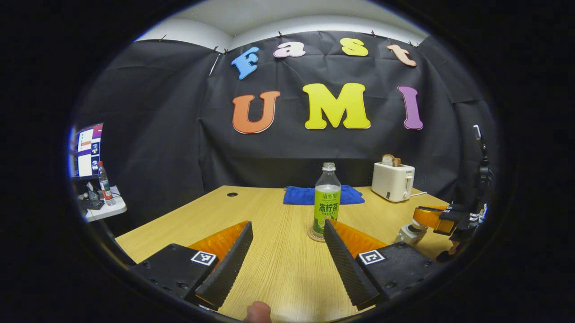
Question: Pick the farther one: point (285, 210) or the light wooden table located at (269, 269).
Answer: point (285, 210)

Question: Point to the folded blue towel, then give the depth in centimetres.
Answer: (301, 195), 55 centimetres

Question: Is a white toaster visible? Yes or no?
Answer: yes

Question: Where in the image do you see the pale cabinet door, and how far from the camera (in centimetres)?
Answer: can't see any pale cabinet door

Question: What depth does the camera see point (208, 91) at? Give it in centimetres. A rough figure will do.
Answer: 74 centimetres

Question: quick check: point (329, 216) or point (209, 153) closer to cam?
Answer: point (329, 216)

